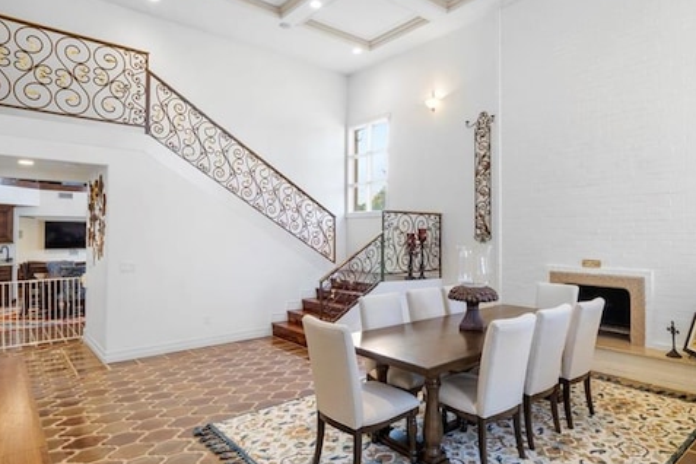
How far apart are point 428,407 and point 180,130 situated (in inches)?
233

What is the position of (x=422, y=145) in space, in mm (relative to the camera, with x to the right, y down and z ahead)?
(1298, -1504, 7330)

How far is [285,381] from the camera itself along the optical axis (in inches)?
185

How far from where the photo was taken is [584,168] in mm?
5151

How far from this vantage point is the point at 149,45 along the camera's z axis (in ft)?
22.0

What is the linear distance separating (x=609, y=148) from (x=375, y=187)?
4318 mm

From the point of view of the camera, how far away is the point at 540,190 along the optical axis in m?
5.59

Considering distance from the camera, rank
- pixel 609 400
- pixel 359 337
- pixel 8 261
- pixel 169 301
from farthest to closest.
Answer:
pixel 8 261, pixel 169 301, pixel 609 400, pixel 359 337

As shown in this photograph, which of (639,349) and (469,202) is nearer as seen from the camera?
(639,349)

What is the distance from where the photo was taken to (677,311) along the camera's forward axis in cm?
440

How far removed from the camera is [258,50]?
25.5ft

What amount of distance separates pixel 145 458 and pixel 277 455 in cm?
95

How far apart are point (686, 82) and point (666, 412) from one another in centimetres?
331

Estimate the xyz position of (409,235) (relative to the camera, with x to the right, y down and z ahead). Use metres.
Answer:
(0.98, 0.05, 6.75)

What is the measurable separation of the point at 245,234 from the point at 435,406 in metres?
4.50

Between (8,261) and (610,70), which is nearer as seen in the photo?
(610,70)

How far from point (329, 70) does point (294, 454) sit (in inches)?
290

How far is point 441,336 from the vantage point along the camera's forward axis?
3325mm

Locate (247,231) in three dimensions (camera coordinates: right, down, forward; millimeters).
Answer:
(-1536, -16, 6681)

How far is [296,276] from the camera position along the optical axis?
7242 millimetres

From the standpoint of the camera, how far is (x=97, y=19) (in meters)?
6.32

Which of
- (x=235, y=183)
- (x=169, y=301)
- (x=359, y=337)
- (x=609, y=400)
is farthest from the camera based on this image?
(x=235, y=183)

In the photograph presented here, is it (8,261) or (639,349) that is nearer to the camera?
(639,349)
